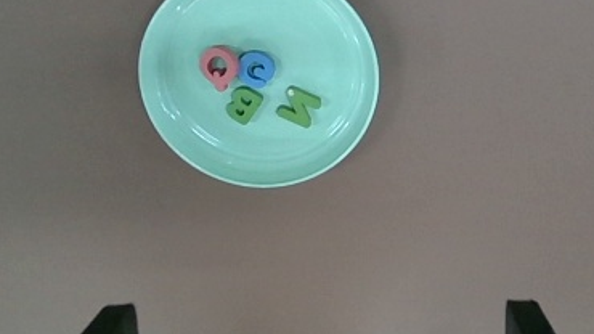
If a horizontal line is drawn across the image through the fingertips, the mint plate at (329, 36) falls above it.
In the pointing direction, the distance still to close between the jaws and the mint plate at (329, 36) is 37 centimetres.
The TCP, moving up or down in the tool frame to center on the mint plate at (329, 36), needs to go 6 centimetres up.
